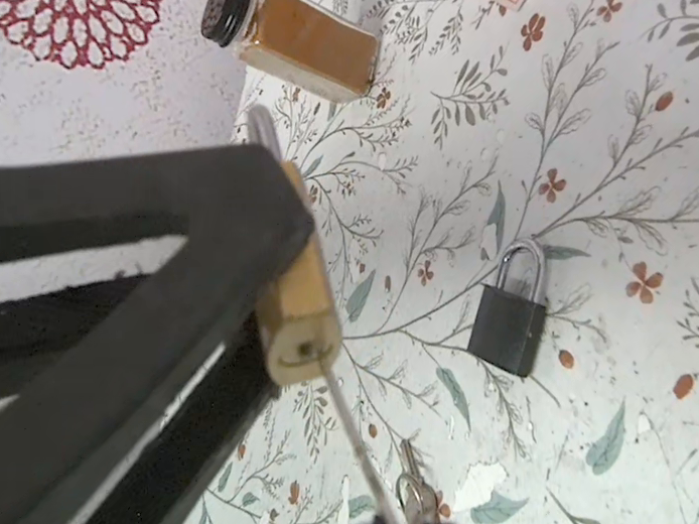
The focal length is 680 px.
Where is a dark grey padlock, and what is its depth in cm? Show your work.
Position in the image: (507, 332)
Edge pixels: (498, 367), (530, 239)
Apparent size = √((530 − 498)² + (367 − 239)²) = 132 px
Real size ≈ 5.2 cm
Depth = focal length × real size / apparent size = 680 × 5.2 / 132 = 26.8 cm
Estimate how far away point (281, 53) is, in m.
0.412
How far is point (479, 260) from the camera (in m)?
0.314
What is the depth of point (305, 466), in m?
0.386
